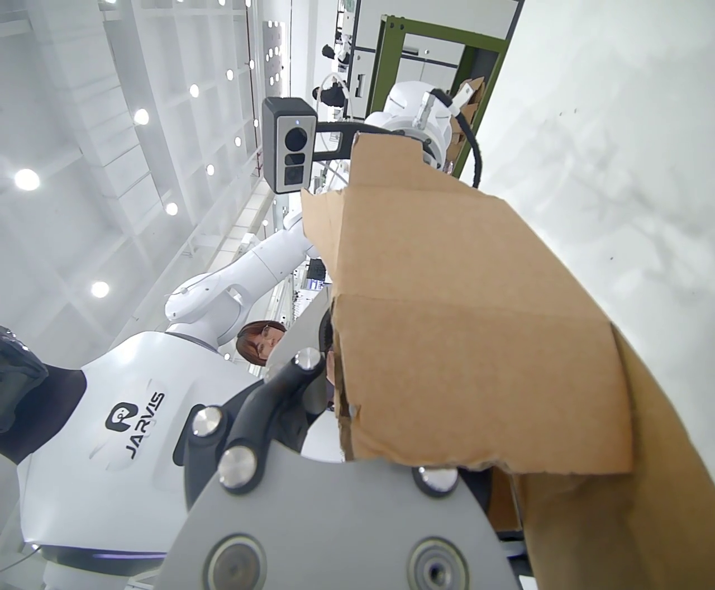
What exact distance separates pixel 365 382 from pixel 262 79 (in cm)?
844.0

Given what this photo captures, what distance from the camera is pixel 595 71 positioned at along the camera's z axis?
0.236 metres

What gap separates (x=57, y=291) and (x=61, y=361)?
0.981 m

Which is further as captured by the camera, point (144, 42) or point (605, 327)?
point (144, 42)

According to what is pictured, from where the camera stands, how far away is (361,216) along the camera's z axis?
0.348 ft

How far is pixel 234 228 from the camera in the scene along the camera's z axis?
6.201 metres

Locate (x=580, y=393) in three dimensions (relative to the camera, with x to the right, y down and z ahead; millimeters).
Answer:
(57, 26, 62)

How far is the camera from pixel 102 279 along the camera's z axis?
3.934 metres

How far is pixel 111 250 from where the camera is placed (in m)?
3.981

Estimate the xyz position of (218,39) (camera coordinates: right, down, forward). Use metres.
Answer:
(-2.719, -5.167, 5.175)

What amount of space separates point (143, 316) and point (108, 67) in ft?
12.561

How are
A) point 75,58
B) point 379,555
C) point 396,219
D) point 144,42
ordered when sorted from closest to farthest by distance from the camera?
1. point 379,555
2. point 396,219
3. point 75,58
4. point 144,42

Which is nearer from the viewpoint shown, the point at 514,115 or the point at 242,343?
the point at 514,115

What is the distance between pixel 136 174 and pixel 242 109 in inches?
133.96

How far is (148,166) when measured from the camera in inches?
178.76

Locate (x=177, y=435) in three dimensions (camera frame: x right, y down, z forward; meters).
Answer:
(-0.203, 0.176, 0.306)

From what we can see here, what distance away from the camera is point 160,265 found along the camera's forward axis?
4813mm

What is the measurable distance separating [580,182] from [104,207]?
5577 mm

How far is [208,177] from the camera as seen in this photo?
224.38 inches

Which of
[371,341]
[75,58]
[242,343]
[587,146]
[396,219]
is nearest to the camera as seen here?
[371,341]

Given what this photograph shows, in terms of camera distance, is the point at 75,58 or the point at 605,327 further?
the point at 75,58

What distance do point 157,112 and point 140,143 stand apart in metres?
0.614

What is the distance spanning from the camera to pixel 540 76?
31.5 cm
